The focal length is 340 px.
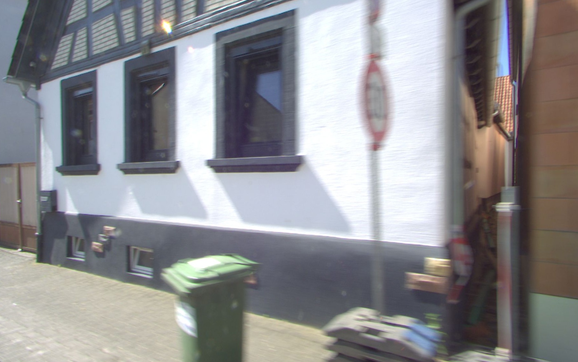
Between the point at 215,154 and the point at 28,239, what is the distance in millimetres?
5857

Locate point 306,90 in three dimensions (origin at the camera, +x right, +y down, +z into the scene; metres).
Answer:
(0.17, -0.88, 3.42)

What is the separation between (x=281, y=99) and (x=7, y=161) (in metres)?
9.58

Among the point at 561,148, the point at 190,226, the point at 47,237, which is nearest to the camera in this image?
the point at 561,148

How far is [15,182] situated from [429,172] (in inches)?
340

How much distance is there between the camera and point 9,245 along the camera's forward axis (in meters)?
7.89

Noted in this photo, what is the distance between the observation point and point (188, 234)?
166 inches

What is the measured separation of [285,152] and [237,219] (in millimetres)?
948

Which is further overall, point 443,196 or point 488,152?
point 488,152

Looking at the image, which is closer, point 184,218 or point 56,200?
point 184,218

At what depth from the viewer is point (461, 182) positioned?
10.1ft

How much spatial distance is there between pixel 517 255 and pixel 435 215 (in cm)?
571

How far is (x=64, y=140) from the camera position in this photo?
5834 mm

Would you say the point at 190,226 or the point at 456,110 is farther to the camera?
the point at 190,226

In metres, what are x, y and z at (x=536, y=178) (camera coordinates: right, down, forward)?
(2.25, -0.02, 3.10)

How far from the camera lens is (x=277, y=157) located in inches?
142

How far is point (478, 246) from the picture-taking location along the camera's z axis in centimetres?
536

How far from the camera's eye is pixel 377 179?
2.92m

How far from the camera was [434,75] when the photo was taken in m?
2.80

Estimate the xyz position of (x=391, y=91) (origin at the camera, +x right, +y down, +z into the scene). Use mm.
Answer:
(815, -683, 2706)

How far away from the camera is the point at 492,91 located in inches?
278

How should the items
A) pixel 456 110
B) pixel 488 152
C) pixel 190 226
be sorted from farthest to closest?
pixel 488 152 > pixel 190 226 > pixel 456 110

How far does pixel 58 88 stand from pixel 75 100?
47cm
